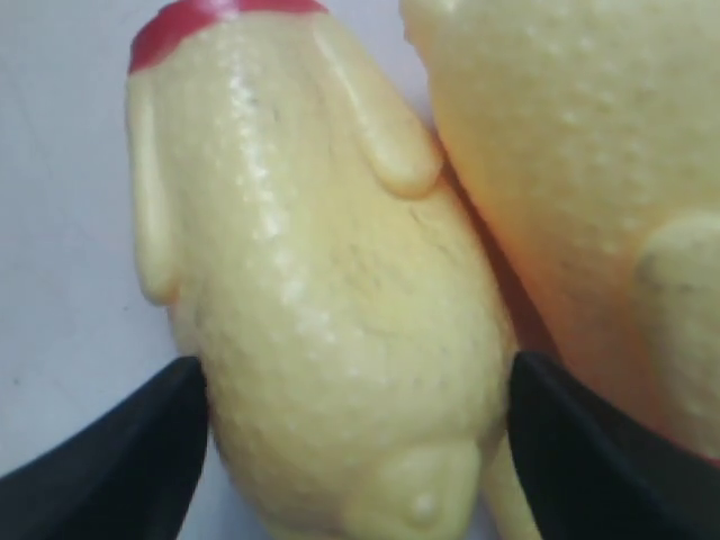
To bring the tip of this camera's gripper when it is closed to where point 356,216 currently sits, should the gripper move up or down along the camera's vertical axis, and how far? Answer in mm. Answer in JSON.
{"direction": "up", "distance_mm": 38}

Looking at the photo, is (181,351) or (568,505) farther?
(181,351)

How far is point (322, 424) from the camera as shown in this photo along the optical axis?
0.097 meters

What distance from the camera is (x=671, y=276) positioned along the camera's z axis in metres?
0.100

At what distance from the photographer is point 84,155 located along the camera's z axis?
16.4 cm

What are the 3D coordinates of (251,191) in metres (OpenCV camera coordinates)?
(-0.021, -0.010, 0.107)

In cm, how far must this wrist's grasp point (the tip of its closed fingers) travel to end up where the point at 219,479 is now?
7.6

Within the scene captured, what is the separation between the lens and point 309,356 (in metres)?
0.099

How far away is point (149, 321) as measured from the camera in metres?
0.167

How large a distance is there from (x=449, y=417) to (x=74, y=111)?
0.137 metres

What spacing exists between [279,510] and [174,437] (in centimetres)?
2.4

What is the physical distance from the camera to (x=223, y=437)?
0.108 m

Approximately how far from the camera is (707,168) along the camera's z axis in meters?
0.095

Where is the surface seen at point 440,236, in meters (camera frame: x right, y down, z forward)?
(0.018, -0.002, 0.123)

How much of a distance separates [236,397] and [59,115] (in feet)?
0.361

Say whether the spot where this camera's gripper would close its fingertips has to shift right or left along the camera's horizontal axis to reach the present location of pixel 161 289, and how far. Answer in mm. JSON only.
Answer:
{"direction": "left", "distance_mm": 41}

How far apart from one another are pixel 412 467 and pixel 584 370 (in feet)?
0.190

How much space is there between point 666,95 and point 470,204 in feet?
0.179

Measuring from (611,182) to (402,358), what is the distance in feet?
0.163

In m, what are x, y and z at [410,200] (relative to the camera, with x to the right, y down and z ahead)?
(0.012, -0.010, 0.125)

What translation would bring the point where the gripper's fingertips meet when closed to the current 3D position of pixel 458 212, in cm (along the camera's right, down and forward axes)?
(2.5, -4.0, 1.4)

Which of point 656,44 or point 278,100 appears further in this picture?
point 278,100

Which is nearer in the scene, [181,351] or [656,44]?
[656,44]

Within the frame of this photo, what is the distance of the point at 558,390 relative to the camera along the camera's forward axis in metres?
0.097

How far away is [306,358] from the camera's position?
9.9 centimetres
